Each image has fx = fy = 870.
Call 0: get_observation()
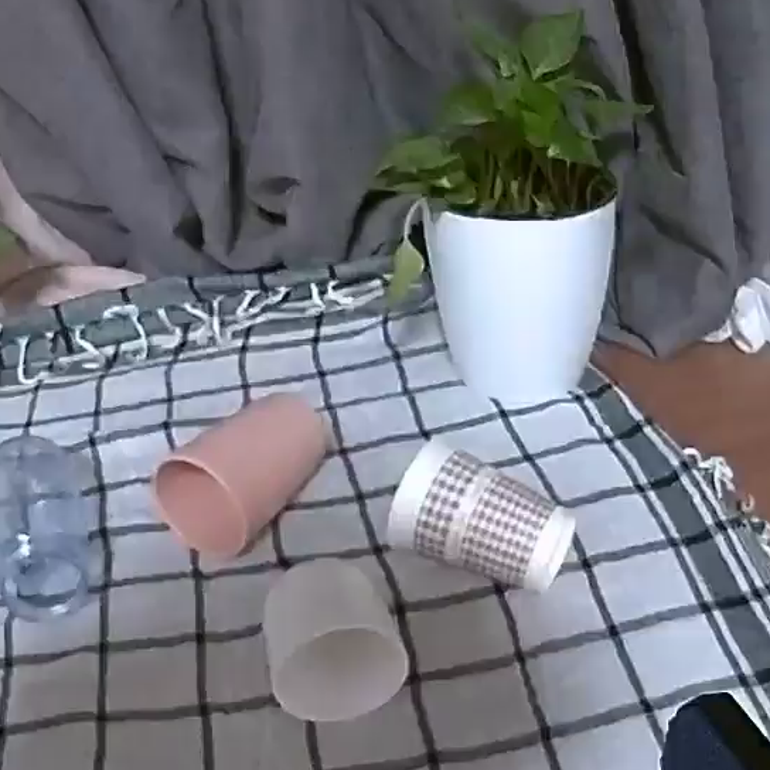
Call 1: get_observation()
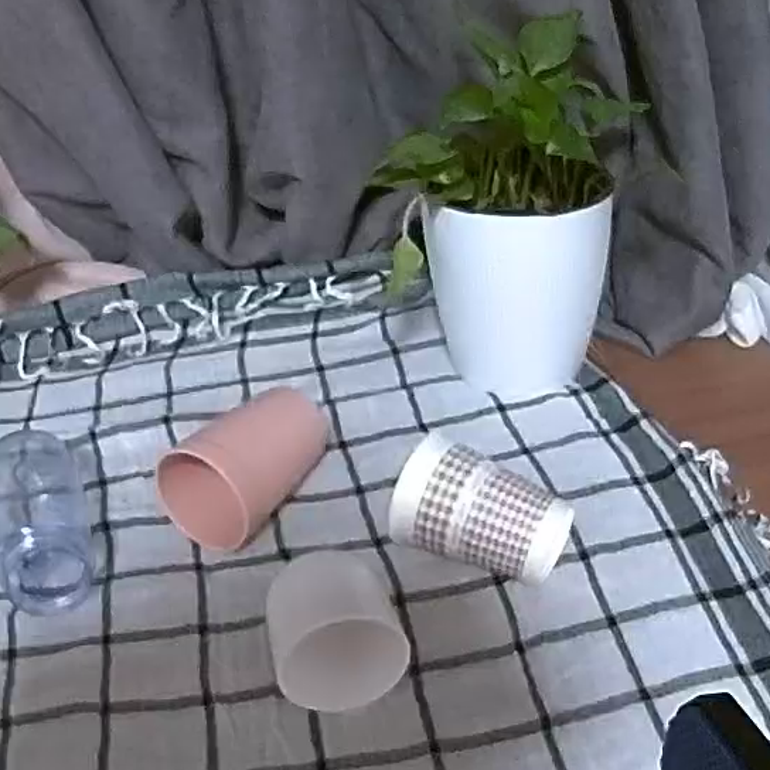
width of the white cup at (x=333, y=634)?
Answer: Edge to edge, the white cup at (x=333, y=634) spans 65 millimeters.
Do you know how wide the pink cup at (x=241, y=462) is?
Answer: Width-wise, the pink cup at (x=241, y=462) comes in at 69 millimeters.
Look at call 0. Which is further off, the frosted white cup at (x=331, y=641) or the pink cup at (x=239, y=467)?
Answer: Comparing how far the frosted white cup at (x=331, y=641) and the pink cup at (x=239, y=467) are from the camera, the farther is the pink cup.
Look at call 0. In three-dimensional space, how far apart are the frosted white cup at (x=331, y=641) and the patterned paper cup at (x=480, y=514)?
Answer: Measured point to point, the frosted white cup at (x=331, y=641) and the patterned paper cup at (x=480, y=514) are 116 millimeters apart.
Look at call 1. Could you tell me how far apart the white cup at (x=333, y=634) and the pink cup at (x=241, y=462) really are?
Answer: Going straight from the white cup at (x=333, y=634) to the pink cup at (x=241, y=462) covers 141 millimeters.
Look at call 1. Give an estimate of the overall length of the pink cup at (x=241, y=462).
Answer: The longest measurement of the pink cup at (x=241, y=462) is around 121 millimeters.
